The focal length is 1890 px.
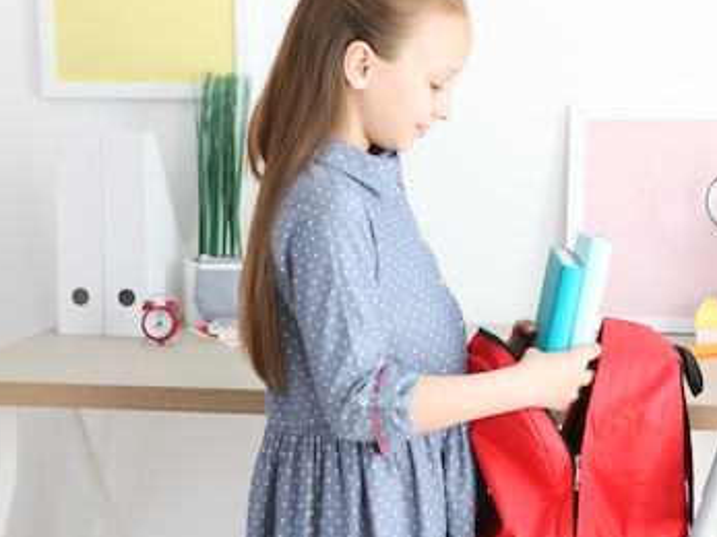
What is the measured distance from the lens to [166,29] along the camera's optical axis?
2961 millimetres

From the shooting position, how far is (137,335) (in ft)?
9.24

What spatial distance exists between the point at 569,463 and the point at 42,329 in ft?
4.28

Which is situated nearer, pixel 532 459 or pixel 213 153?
pixel 532 459

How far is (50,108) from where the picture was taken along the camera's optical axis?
10.1 ft

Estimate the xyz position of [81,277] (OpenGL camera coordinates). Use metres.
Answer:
(-0.41, -0.01, -2.83)

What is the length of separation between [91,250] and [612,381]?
101cm

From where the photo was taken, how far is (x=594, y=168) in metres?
2.81

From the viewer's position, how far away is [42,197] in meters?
3.10

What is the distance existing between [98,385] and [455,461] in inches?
22.1

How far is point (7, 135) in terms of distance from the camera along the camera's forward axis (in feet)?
10.2

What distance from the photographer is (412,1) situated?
2036 millimetres

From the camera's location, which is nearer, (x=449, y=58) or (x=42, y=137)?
(x=449, y=58)

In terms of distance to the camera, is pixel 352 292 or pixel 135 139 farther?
pixel 135 139

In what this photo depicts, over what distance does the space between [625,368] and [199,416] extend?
1162 mm

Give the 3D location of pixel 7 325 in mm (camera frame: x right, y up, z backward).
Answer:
(-580, -94, -3158)

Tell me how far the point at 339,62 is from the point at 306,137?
9cm

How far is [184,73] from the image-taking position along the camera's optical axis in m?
2.97

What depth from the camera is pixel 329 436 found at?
2.10 meters

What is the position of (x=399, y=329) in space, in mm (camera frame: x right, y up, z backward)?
(46, -68, -2096)

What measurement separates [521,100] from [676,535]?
93 cm
